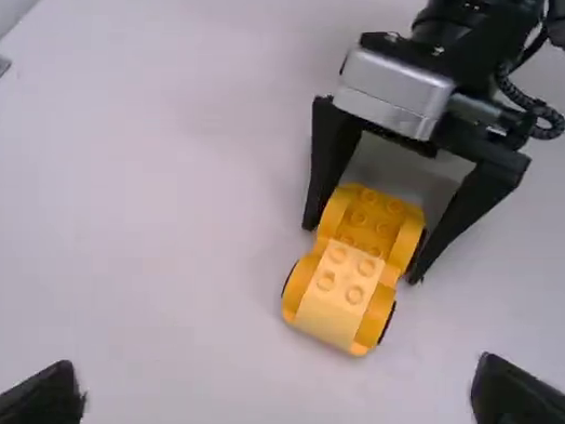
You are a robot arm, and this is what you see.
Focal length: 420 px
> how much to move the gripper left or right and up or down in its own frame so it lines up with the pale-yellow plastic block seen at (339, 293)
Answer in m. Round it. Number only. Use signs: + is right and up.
(0.03, -0.05)
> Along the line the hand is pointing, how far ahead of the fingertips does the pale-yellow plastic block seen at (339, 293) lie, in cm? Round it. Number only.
11
